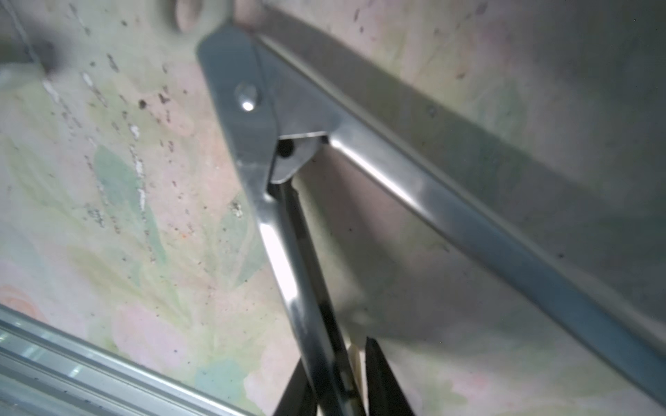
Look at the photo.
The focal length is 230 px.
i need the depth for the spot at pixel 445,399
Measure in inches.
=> 4.4 inches
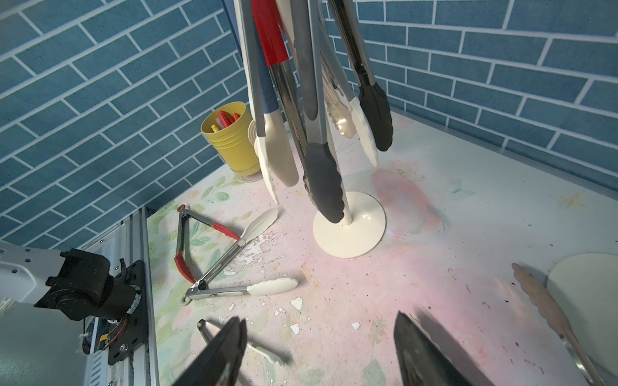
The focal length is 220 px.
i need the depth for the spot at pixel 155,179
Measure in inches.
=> 25.7 inches
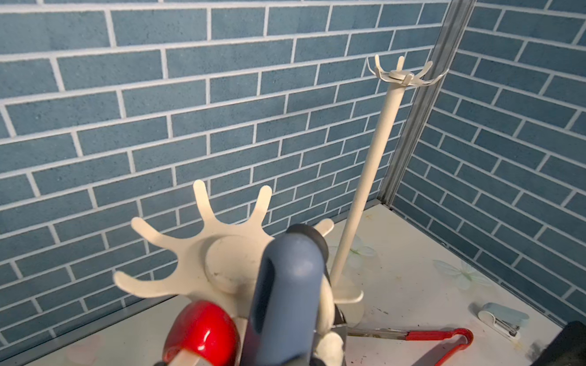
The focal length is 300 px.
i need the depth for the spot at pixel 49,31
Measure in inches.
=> 10.8 inches
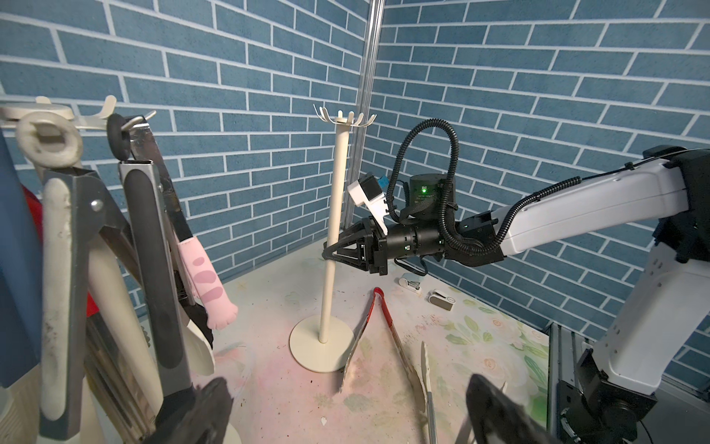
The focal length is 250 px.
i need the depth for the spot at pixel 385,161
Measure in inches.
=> 34.2 inches
